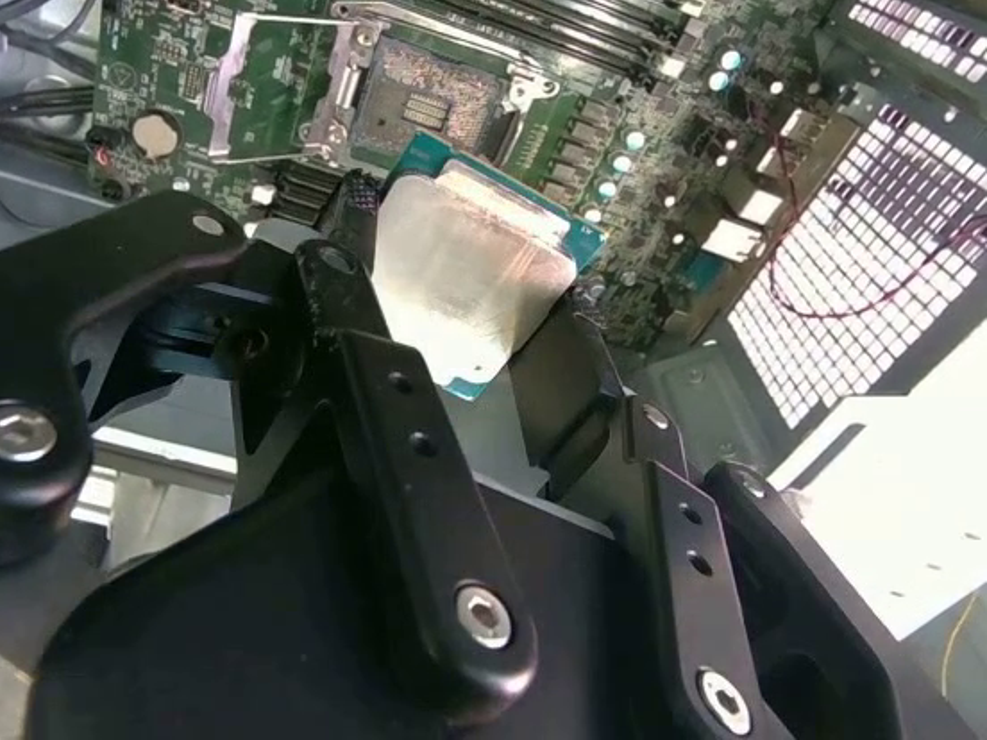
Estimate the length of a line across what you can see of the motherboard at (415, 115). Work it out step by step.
Physical size ≈ 32.4 cm
Endpoints: (95, 115), (828, 115)
Apparent size = 828 - 95 = 733 px
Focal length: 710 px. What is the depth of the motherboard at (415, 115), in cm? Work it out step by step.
Distance from the camera = focal length · physical size / apparent size = 710 · 32.4 / 733 = 31.4 cm
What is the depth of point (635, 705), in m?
0.067
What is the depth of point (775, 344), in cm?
29.7
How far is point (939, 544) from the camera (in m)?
0.498
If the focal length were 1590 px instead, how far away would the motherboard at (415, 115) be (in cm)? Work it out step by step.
Distance from the camera = focal length · physical size / apparent size = 1590 · 32.4 / 733 = 70.3 cm
